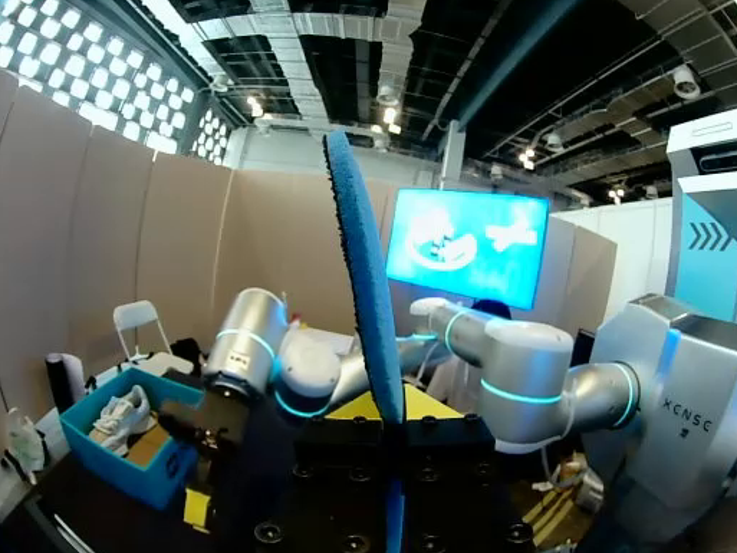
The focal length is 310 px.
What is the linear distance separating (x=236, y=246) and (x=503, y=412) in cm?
260.8

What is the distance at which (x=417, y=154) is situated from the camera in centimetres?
740.5

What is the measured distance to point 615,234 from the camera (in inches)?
93.67

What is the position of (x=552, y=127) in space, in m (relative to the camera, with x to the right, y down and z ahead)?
(3.639, -3.028, 4.753)

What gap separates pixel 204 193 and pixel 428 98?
5.19m

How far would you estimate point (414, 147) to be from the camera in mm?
7389

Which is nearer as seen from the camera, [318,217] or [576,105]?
[318,217]

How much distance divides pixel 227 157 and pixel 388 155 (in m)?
4.43

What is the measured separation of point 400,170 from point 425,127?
4.368 feet

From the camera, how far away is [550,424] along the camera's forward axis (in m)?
0.32

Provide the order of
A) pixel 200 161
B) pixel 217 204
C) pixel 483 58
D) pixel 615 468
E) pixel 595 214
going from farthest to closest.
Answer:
pixel 483 58 > pixel 595 214 > pixel 217 204 > pixel 200 161 > pixel 615 468

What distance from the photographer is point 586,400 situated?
339 millimetres

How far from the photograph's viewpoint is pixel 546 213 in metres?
1.44

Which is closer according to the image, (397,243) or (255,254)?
(397,243)

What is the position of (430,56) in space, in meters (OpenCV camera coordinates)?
(1.005, -3.916, 4.295)

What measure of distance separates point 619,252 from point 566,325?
1064 mm

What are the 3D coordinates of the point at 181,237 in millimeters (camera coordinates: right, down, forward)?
(-1621, -320, 2253)

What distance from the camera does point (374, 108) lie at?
624.1 centimetres

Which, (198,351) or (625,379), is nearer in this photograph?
(625,379)

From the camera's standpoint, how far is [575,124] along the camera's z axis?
13.479 feet

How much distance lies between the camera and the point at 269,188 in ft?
8.06

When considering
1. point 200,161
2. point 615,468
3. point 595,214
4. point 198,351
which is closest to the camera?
point 615,468

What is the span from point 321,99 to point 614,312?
612.7 cm
